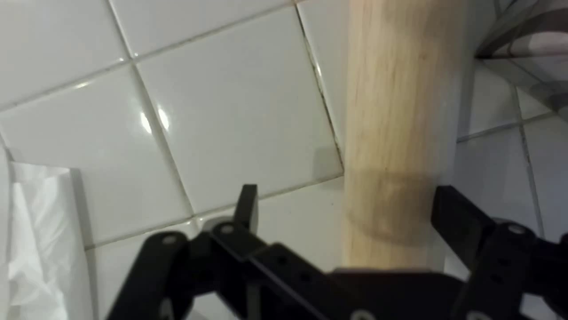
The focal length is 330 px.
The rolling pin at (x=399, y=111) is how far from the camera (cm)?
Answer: approximately 15 centimeters
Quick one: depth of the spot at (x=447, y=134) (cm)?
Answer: approximately 16 centimeters
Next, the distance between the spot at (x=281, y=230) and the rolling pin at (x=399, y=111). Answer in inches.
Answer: approximately 5 inches
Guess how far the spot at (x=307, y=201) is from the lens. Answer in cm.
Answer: approximately 22 centimeters
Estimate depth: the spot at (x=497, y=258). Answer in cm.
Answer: approximately 9 centimeters
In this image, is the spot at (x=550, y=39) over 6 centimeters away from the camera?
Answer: yes
